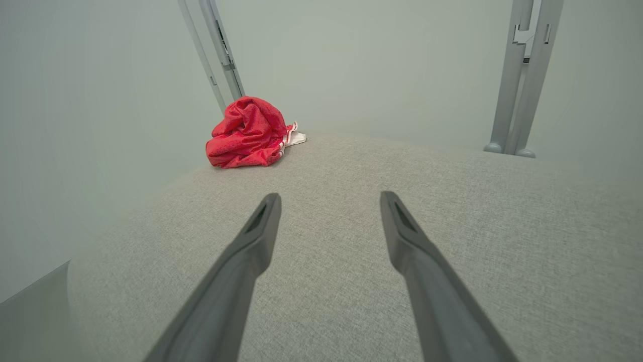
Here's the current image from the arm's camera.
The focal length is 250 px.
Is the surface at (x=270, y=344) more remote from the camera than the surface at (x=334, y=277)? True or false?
false

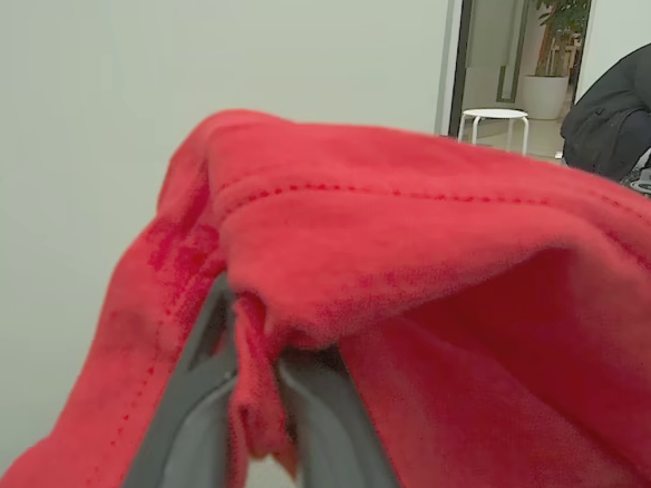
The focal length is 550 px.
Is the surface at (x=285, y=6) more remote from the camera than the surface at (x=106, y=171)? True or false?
true

